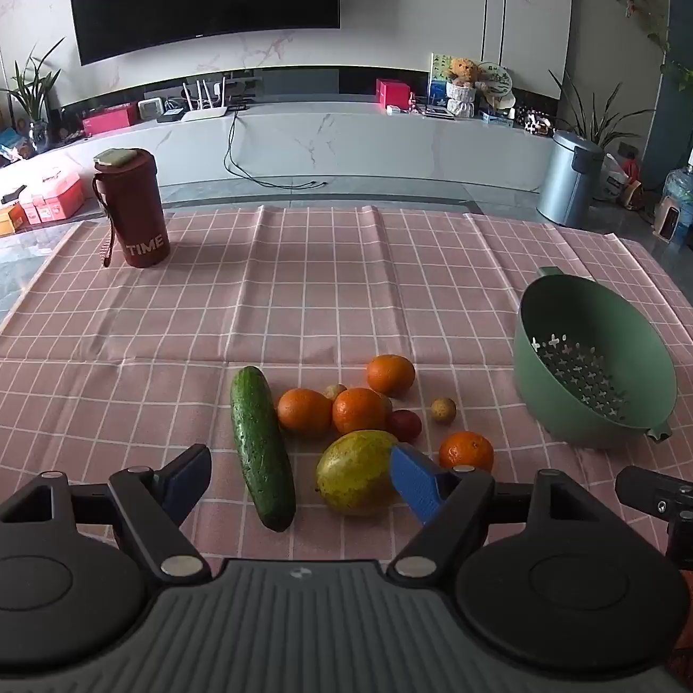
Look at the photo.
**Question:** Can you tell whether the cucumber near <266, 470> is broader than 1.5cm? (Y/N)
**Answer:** Y.

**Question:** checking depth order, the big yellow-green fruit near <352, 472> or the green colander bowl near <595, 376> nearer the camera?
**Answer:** big yellow-green fruit

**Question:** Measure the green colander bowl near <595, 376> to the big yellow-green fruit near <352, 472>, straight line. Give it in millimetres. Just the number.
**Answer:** 325

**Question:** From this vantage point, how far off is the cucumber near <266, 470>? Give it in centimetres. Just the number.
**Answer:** 28

